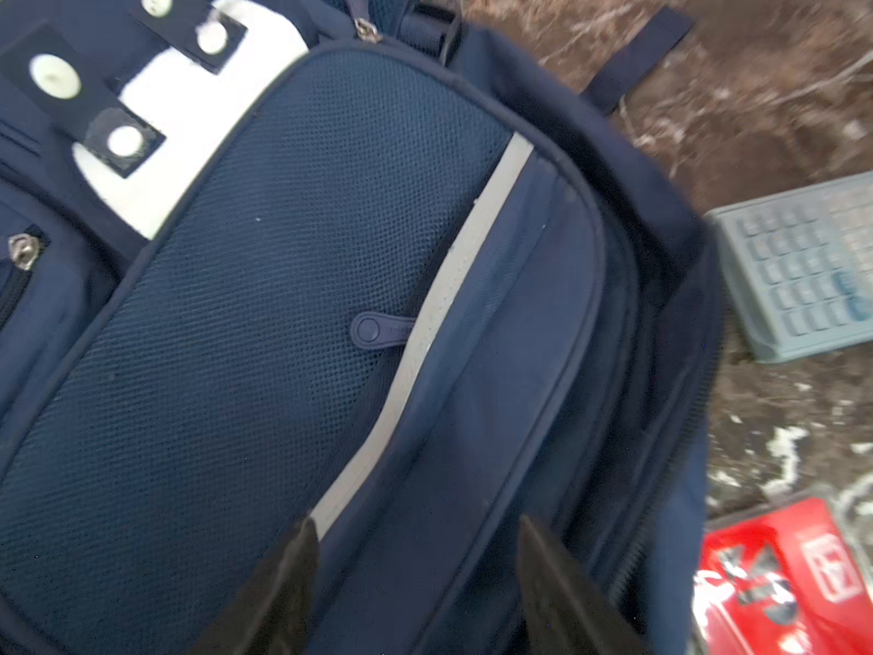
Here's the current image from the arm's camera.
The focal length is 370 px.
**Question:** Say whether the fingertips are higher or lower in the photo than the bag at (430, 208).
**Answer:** lower

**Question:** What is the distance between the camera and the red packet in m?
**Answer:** 0.164

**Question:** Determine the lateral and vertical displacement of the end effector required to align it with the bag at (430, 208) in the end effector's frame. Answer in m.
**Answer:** 0.008 to the right / 0.061 up

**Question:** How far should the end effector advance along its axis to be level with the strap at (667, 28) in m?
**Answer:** 0.243

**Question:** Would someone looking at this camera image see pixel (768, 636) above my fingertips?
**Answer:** no

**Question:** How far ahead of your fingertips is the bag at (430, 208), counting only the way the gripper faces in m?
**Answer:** 0.094

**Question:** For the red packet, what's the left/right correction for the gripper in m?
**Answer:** 0.168 to the right

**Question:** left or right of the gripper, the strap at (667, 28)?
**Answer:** right

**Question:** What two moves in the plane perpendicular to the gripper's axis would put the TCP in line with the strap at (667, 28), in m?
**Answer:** 0.175 to the right / 0.146 up

